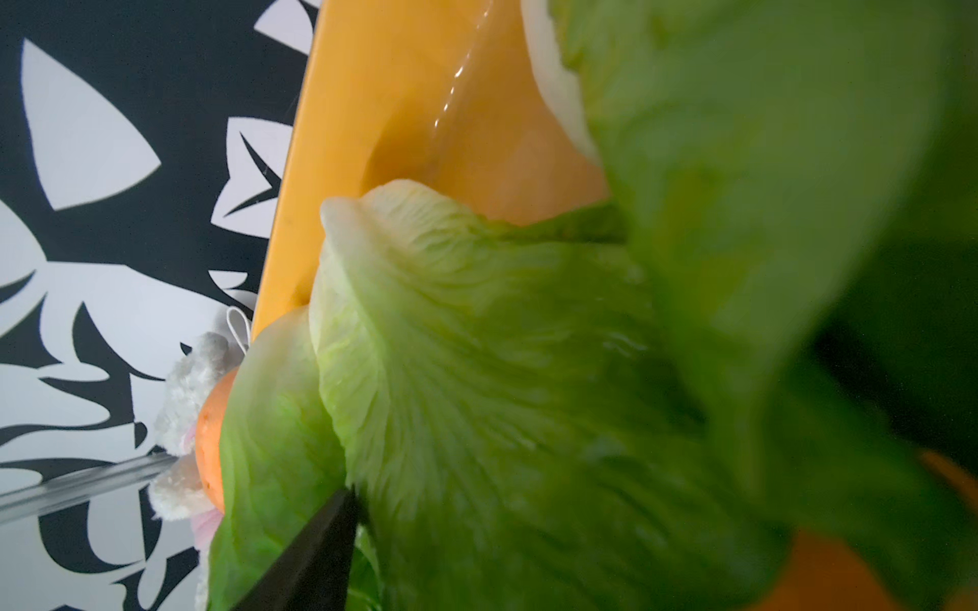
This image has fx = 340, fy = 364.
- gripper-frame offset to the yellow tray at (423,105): left by 3 cm, up by 10 cm, forward by 13 cm
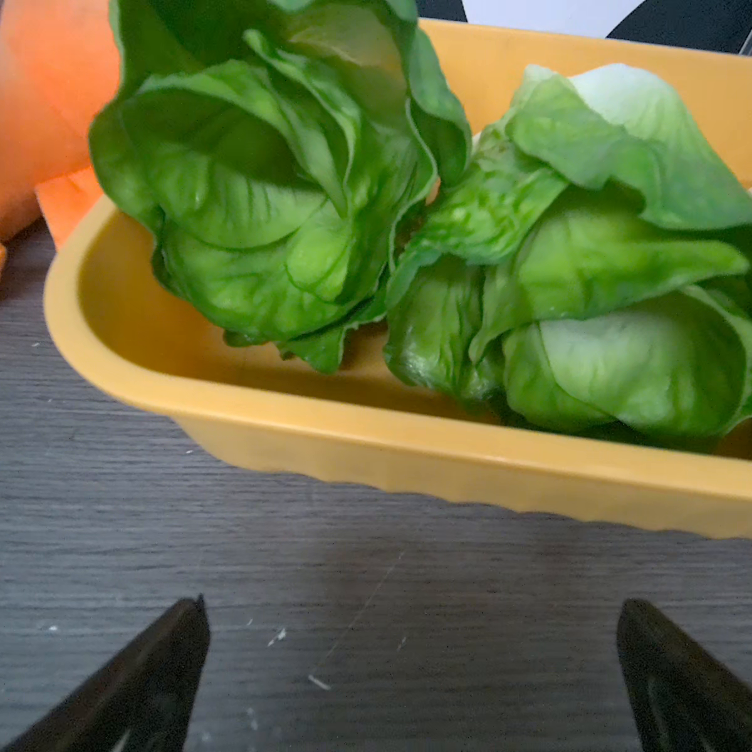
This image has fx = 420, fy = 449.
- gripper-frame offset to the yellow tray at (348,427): left by 2 cm, up by 4 cm, forward by 2 cm
